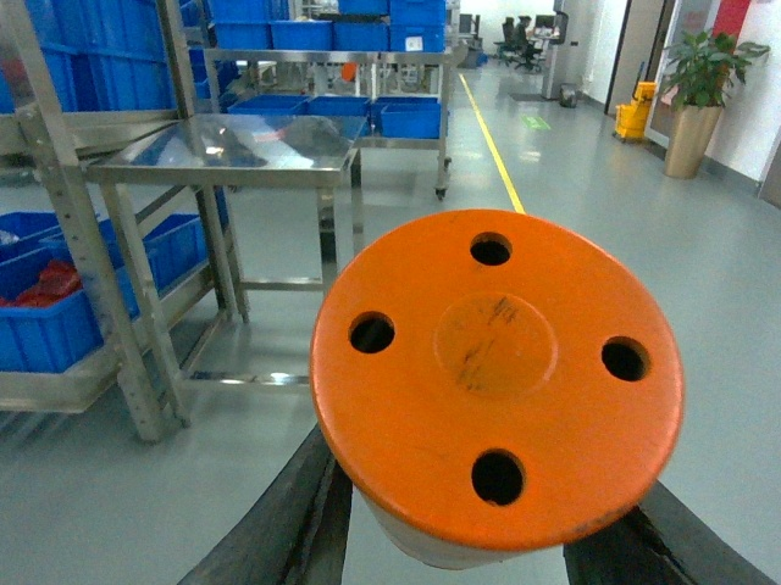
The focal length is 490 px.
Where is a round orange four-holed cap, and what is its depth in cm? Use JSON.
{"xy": [497, 377], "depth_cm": 6.4}
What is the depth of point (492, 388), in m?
0.06
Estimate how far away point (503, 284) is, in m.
0.07
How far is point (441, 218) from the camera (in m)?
0.07
